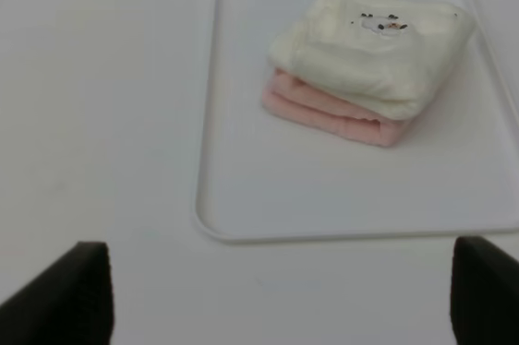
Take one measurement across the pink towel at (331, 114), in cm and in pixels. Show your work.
True size ≈ 12.0 cm
Opposite edges: (266, 87), (396, 141)
Size in pixels = √((396 − 266)² + (141 − 87)²) = 141 px
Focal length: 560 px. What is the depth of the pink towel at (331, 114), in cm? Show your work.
Distance from the camera = focal length × true size / size in pixels = 560 × 12.0 / 141 = 47.7 cm
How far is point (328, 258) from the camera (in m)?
0.41
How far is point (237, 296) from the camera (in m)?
0.39
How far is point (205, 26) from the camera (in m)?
0.58
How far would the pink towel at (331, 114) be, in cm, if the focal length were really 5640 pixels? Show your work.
Distance from the camera = focal length × true size / size in pixels = 5640 × 12.0 / 141 = 480.0 cm
